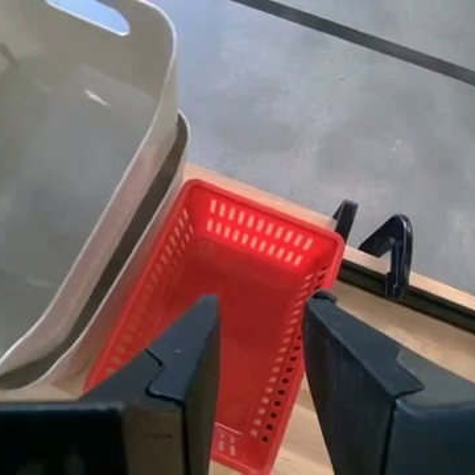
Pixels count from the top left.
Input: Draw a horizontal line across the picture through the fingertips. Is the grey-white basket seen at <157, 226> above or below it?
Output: Above.
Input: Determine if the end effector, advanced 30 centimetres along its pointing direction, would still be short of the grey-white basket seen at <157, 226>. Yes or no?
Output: No.
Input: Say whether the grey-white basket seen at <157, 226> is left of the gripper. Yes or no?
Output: Yes.
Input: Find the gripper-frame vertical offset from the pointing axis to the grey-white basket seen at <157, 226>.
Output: Down by 3.5 centimetres.
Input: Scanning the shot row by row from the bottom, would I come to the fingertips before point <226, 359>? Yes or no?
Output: No.
